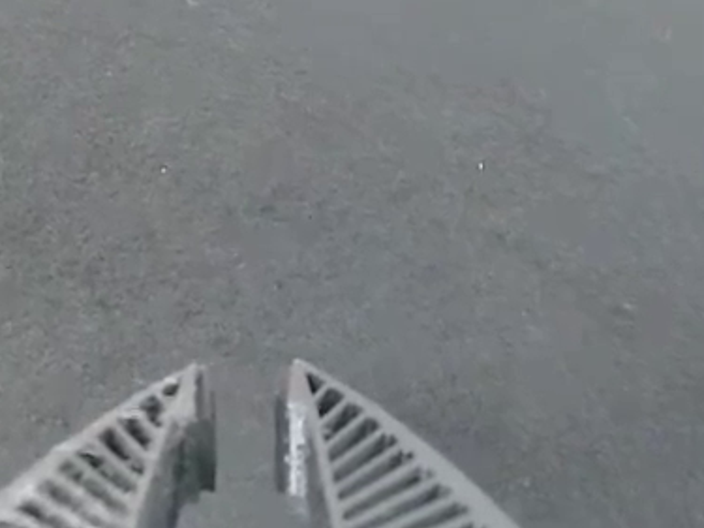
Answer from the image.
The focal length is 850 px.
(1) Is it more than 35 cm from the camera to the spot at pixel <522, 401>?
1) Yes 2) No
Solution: 2
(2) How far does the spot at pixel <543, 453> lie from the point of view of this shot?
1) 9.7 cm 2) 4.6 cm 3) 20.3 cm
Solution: 3
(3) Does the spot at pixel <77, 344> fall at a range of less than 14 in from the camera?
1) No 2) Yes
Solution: 2
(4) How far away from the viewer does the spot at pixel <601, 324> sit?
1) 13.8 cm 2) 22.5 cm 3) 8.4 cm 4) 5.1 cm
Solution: 2
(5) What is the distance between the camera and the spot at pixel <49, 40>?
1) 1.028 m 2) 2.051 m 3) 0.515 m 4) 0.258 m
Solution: 4
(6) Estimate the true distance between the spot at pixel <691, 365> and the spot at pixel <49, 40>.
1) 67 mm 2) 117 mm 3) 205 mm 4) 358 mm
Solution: 3
